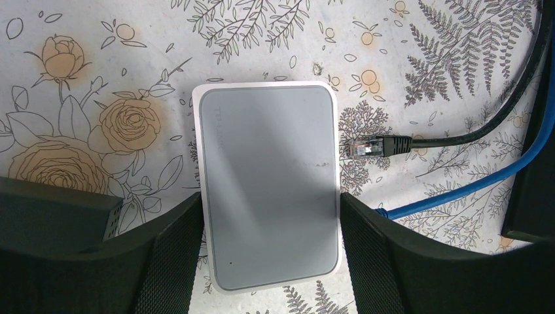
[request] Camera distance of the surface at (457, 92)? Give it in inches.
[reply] 8.1 inches
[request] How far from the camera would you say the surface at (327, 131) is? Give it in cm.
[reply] 14.1 centimetres
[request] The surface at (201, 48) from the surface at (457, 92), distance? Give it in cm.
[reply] 18.2 centimetres
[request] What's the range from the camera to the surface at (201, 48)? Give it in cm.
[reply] 14.5 centimetres
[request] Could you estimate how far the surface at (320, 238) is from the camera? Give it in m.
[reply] 0.146 metres
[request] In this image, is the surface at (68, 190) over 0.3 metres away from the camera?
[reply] No
